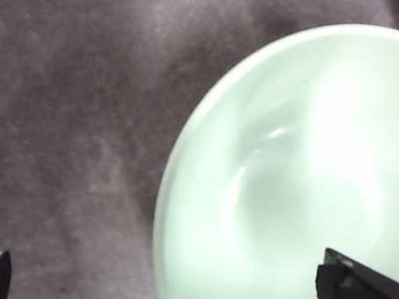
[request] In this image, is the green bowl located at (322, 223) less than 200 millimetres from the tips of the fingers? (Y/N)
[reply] Y
